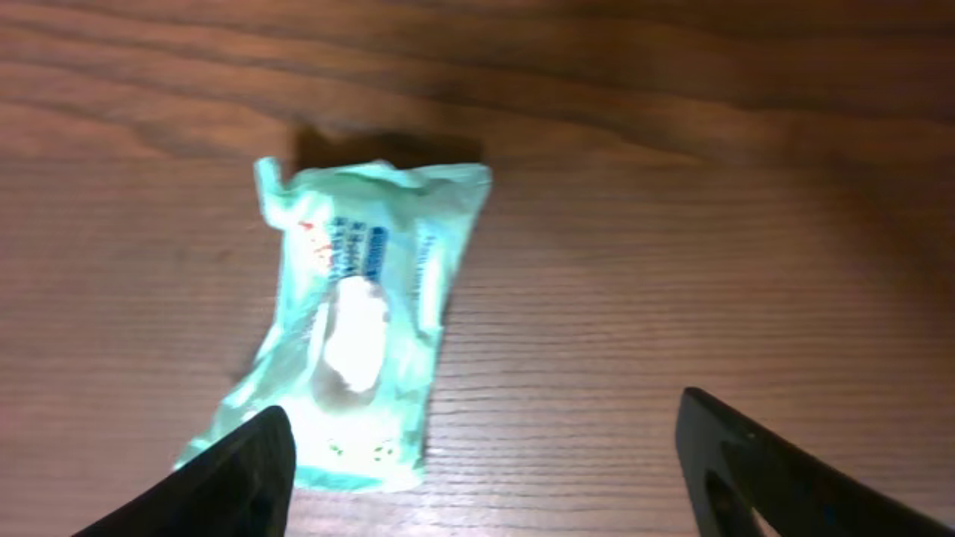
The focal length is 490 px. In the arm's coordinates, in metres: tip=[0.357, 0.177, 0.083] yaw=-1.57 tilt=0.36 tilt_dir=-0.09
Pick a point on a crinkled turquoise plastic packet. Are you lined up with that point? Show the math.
Crinkled turquoise plastic packet: at (373, 218)
Spot straight below the gripper: (466, 339)
Offset right in the picture: about -0.028 m
Offset up in the picture: about 0.046 m
Picture right, in the arm's axes = (cos(yaw), sin(yaw)) = (cos(-1.57), sin(-1.57)) = (0.001, -1.000)
Picture up, in the arm's axes = (-sin(yaw), cos(yaw)) = (1.000, 0.001)
Move = offset right * picture right + offset up * picture up = -0.028 * (0.001, -1.000) + 0.046 * (1.000, 0.001) = (0.046, 0.028) m
New position = tip + move = (0.357, 0.177) + (0.046, 0.028) = (0.403, 0.205) m
Length of the move = sqrt(0.046^2 + 0.028^2) = 0.054 m
Lined up (within 0.02 m)? 0.054 >= 0.02, so no
